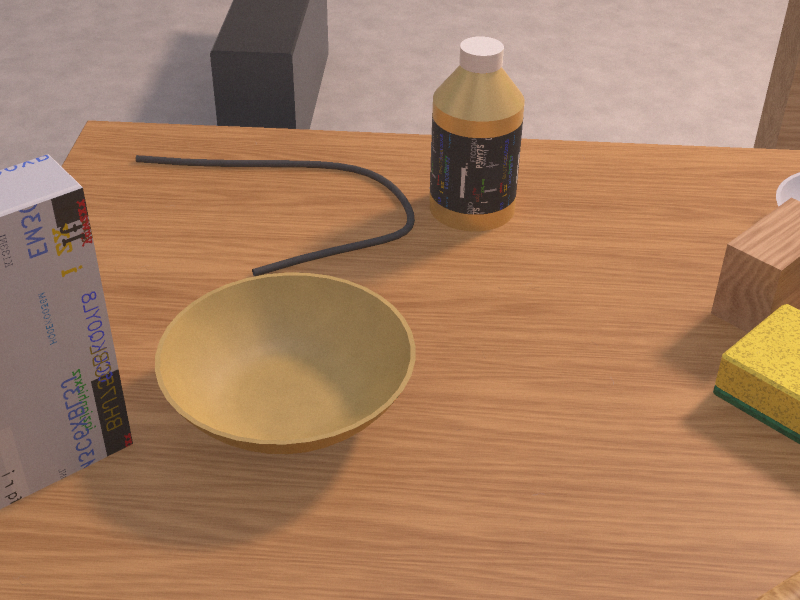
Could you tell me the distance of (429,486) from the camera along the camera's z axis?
2.050ft

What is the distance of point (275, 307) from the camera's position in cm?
71.0

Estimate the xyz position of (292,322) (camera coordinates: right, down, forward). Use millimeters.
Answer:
(-69, 14, 710)

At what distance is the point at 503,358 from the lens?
710mm

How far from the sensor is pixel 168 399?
2.026ft

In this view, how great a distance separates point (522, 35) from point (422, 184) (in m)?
1.964

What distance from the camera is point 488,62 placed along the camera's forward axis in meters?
0.755

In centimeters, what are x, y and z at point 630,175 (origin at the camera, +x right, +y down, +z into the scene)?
(18.3, -9.9, 88.4)

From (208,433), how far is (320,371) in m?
0.107

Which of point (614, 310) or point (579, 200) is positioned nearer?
point (614, 310)

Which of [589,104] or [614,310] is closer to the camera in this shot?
[614,310]

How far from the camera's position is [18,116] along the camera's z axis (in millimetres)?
2390

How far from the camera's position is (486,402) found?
679 millimetres

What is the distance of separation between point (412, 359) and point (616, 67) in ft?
6.893

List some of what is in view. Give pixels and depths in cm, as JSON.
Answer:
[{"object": "block", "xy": [761, 269], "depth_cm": 70.2}, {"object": "bottle", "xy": [476, 140], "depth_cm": 77.2}]

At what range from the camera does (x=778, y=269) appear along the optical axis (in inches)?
27.27

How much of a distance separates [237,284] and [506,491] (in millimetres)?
214

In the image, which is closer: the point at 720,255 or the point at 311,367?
the point at 311,367
